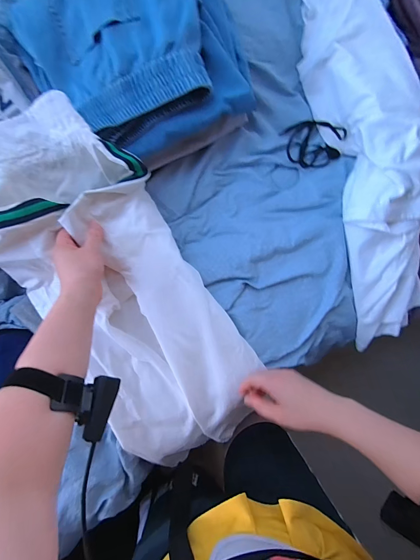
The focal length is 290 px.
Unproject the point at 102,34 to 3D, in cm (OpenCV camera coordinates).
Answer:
(-14.3, -32.4, 38.4)

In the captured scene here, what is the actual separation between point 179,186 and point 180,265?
147 millimetres

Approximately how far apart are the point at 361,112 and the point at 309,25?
16.8 cm

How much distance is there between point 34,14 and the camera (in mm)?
397

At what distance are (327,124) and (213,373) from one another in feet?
1.562

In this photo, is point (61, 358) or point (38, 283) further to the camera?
point (38, 283)

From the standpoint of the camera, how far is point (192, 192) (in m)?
0.508

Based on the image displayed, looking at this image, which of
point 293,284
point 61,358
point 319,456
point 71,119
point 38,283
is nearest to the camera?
point 61,358

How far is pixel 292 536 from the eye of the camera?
37.4 cm

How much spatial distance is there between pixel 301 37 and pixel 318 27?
32 mm

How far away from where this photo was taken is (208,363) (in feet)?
1.514

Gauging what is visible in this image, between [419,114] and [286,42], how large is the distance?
0.241m

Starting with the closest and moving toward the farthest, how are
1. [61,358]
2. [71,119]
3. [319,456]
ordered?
[61,358]
[71,119]
[319,456]

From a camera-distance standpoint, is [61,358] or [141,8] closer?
[61,358]

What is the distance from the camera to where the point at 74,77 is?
40.4 centimetres

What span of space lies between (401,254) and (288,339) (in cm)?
23.0

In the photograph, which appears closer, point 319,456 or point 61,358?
point 61,358

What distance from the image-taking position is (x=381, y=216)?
1.509ft

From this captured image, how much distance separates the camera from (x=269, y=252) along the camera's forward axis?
1.610ft

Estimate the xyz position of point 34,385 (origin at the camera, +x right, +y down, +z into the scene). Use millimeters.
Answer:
(-172, 103, 280)

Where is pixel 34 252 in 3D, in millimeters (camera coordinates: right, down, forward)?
(-248, -38, 405)

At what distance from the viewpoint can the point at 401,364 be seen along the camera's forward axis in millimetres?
1508

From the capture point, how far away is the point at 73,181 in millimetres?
427
